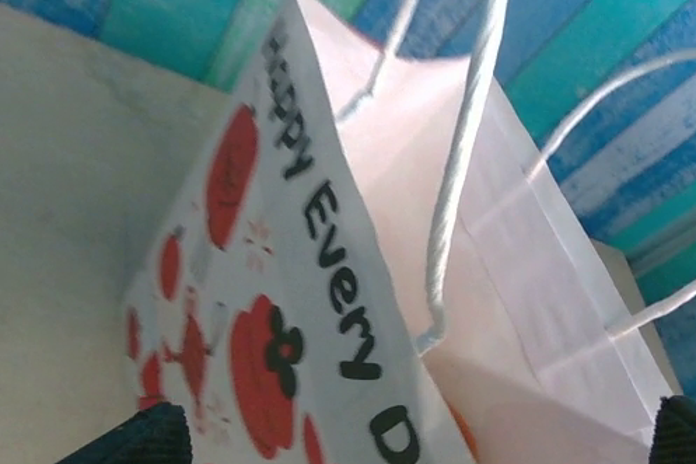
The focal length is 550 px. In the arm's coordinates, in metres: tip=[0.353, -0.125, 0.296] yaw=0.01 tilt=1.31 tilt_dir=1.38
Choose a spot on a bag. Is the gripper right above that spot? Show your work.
Bag: pixel (388, 324)
Spot straight below the gripper: below the picture
Error right in the picture ~ 0.008 m
Error up in the picture ~ 0.040 m
Picture right, in the arm's axes = (cos(yaw), sin(yaw)) = (cos(0.01), sin(0.01)) = (1.000, 0.010)
Picture up, in the arm's axes = (-sin(yaw), cos(yaw)) = (-0.010, 1.000)
Move = error right * picture right + error up * picture up = 0.008 * (1.000, 0.010) + 0.040 * (-0.010, 1.000) = (0.008, 0.040) m
Target = tip + move = (0.353, -0.125) + (0.008, 0.040) = (0.361, -0.085) m
Length of the move = sqrt(0.008**2 + 0.040**2) = 0.041 m
Lined up (within 0.02 m)? 0.041 >= 0.02, so no
